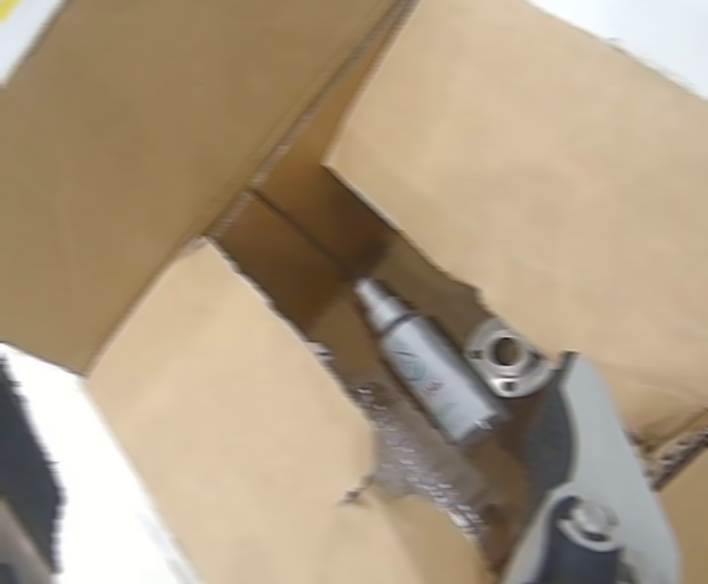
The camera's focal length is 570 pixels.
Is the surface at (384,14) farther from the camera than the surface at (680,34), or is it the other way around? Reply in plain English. Given the surface at (384,14) and the surface at (680,34), the farther one from the lens is the surface at (680,34).
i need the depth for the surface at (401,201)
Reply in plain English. From where the picture was taken, the surface at (401,201) is about 0.281m away.
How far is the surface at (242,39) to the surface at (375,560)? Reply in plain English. The surface at (242,39) and the surface at (375,560) sit about 0.253m from each other.
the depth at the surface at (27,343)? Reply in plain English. Seen from the camera, the surface at (27,343) lies at a depth of 0.295m.
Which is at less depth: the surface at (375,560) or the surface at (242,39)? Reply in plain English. Of the two, the surface at (375,560) and the surface at (242,39), the one nearest the camera is the surface at (375,560).
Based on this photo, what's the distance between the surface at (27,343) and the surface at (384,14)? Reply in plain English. A straight line from the surface at (27,343) to the surface at (384,14) would be 0.266m long.
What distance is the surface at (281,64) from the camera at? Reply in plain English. The camera is separated from the surface at (281,64) by 0.297m.
